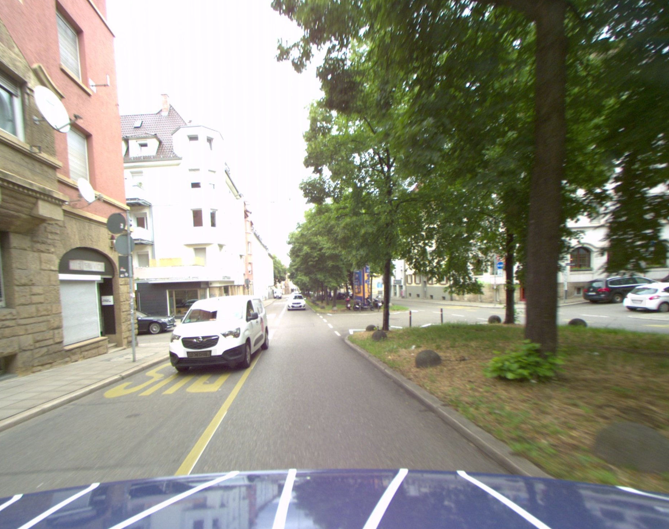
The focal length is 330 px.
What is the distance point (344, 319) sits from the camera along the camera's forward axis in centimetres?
2149

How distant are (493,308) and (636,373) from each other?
80.3ft

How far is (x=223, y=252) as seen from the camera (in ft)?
95.1

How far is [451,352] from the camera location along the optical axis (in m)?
8.41

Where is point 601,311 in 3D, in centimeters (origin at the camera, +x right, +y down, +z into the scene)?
(1575, 303, 2176)

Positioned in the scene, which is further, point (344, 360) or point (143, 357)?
point (143, 357)

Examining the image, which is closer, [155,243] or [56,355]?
[56,355]

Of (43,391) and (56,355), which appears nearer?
(43,391)

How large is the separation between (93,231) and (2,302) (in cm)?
397

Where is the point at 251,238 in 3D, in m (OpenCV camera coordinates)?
(-13.12, -3.89, 50.50)

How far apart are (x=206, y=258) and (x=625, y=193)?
2616 cm

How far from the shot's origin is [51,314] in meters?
7.64

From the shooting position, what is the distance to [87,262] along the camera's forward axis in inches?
377

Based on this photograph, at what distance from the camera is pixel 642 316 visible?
18.8m

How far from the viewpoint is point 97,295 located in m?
10.7

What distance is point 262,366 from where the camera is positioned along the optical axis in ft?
26.8

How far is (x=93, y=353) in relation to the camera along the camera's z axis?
9.19m

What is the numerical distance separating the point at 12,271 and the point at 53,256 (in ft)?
4.74

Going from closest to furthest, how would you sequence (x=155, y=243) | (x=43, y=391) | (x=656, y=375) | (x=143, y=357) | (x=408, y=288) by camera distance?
(x=656, y=375), (x=43, y=391), (x=143, y=357), (x=155, y=243), (x=408, y=288)

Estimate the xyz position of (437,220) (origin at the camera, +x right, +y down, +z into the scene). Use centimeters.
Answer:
(302, -127, 1076)

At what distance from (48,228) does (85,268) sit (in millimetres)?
1891

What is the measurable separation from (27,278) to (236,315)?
505 cm

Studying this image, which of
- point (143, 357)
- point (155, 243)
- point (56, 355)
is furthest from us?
point (155, 243)
